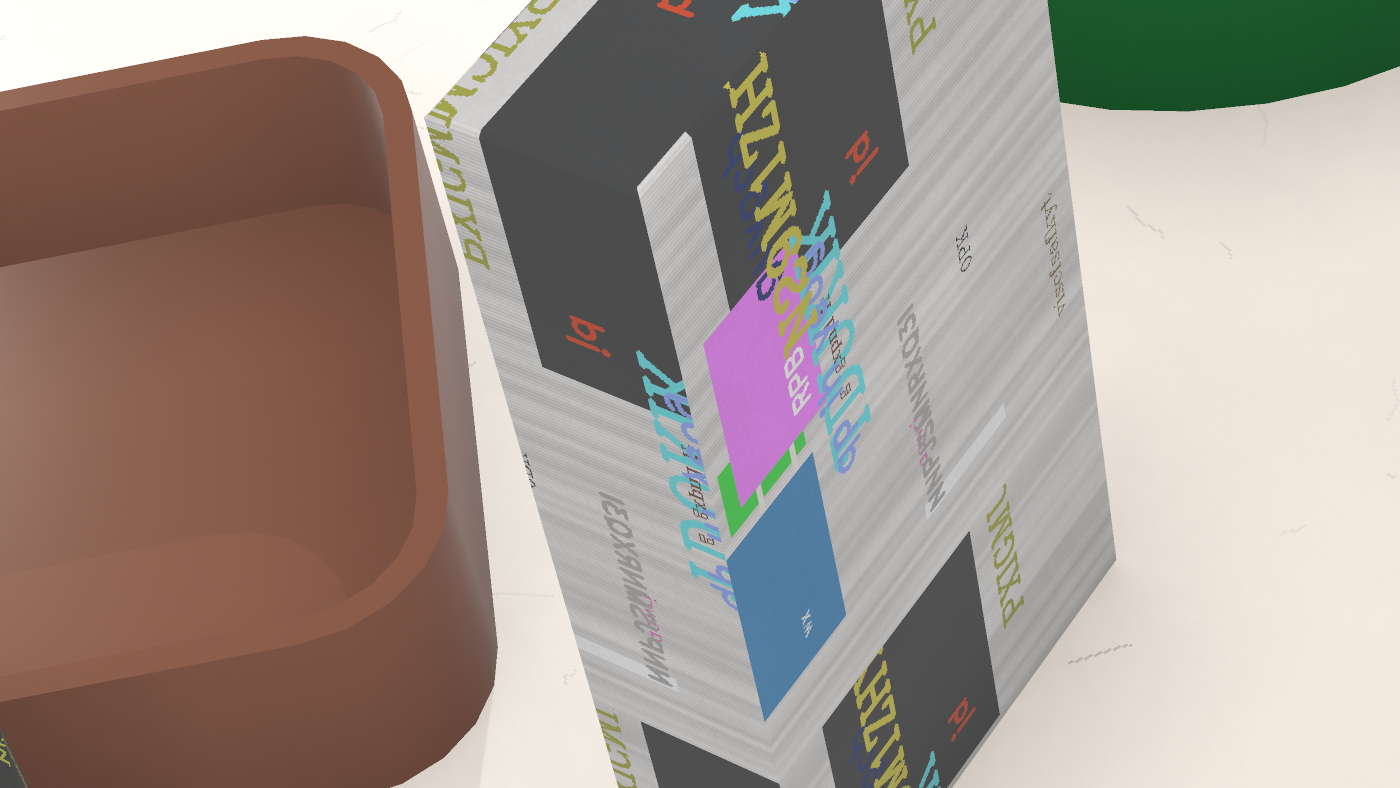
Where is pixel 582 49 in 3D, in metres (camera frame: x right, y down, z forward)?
(-0.015, -0.044, 0.497)

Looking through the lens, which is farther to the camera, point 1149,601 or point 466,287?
point 466,287

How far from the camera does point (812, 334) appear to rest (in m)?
0.529

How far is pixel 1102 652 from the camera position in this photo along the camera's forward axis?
2.084 ft

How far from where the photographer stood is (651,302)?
49.4cm

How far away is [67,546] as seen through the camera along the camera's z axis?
68.2 cm

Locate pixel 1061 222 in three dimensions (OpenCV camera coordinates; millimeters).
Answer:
(54, -25, 584)

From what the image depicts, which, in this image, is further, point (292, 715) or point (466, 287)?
point (466, 287)

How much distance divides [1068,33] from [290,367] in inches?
5.98

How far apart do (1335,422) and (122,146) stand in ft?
0.734

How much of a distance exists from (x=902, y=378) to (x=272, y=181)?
0.202 meters

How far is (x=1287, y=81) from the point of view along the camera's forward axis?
0.709 metres

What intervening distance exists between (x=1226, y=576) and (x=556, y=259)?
182mm

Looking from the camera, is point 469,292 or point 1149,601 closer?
point 1149,601

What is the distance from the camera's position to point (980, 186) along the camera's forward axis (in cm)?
55.7

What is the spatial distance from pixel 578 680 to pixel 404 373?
0.078 m

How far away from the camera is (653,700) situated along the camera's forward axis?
22.50 inches

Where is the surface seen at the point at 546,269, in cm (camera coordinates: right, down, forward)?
(-2.0, -1.6, 50.3)

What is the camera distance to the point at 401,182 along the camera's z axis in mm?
675

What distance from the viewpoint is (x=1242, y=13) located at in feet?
2.281

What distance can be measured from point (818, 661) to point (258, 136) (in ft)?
0.652
